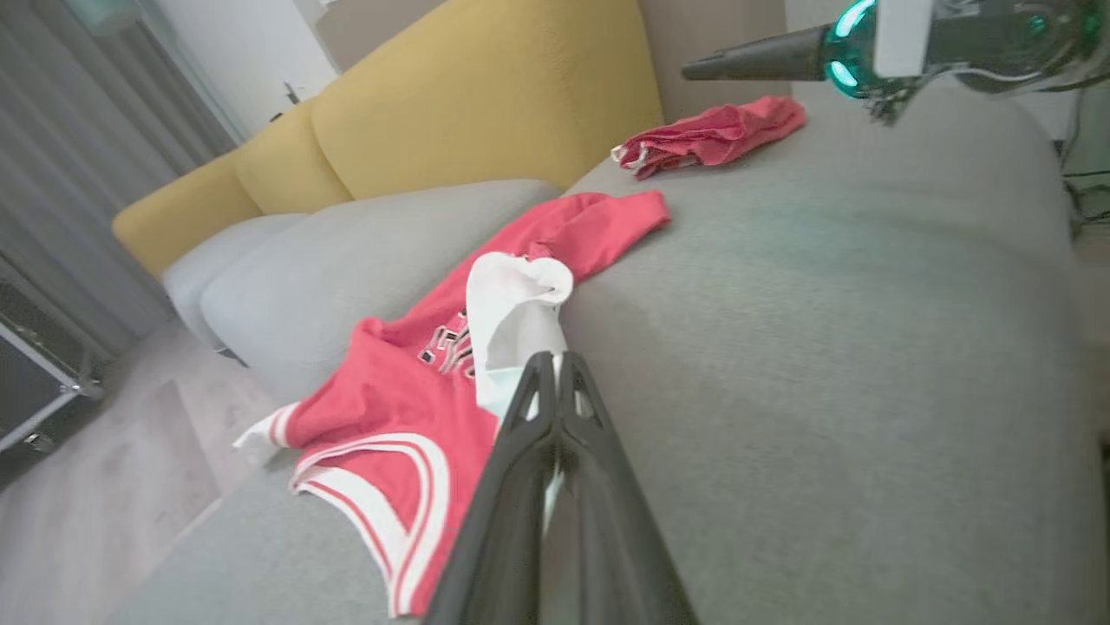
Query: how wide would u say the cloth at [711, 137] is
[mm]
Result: 52 millimetres.
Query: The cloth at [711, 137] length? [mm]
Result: 216 millimetres.
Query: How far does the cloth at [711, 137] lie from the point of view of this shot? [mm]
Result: 420 millimetres.
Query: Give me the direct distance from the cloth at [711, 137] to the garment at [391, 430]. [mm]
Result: 397 millimetres.
